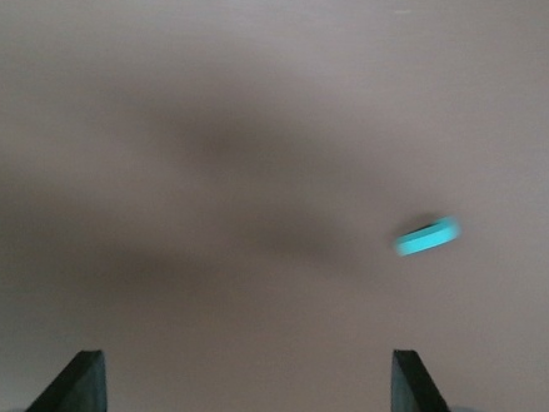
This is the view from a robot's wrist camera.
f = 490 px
distance camera the point at 548,139
The depth is 10.9 inches.
Is the point at 189,308 less than 30 inches away from where the picture was taken? (Y/N)
Y
What is the depth value of the point at 209,46?
The depth is 9.9 inches.
Between the point at 548,139 and the point at 327,169, how far is it?
Just about 5.2 inches.
What depth would a depth sensor at the camera report for the point at 385,145?
I'd say 10.8 inches.
